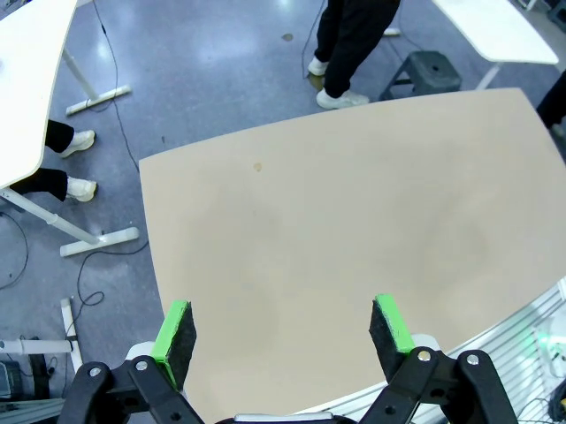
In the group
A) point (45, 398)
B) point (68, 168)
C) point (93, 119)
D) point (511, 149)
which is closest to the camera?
point (511, 149)

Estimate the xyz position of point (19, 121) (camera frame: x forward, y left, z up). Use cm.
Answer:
(72.8, 82.6, 30.2)

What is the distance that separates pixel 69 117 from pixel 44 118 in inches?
52.68

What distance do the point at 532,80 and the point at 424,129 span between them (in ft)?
8.219

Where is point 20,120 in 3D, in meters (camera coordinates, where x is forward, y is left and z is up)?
(0.729, 0.819, 0.305)

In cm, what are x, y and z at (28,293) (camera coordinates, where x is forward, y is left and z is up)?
(136.9, 143.1, -42.9)

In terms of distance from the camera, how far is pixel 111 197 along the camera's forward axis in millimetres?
1593

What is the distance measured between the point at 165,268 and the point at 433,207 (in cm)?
58.5

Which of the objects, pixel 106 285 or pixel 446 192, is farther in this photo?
pixel 106 285

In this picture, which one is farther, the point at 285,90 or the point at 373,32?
the point at 285,90

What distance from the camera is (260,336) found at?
56.7 cm

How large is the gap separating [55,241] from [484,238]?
192.6 centimetres

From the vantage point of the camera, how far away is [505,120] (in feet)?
2.503

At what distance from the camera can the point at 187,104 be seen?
179.4 centimetres

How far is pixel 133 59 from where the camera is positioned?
193.3 cm

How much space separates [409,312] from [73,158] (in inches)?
77.47

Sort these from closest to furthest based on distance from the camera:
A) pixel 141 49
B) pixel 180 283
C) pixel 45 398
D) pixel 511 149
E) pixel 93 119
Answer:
pixel 180 283
pixel 511 149
pixel 45 398
pixel 93 119
pixel 141 49

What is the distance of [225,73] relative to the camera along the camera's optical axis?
1.877 metres

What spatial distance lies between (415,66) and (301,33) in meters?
0.989

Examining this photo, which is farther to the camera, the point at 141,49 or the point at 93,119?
the point at 141,49

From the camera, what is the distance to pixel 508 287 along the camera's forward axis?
0.604 metres

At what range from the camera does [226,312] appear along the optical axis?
1.902 ft

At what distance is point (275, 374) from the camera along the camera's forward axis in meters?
0.545
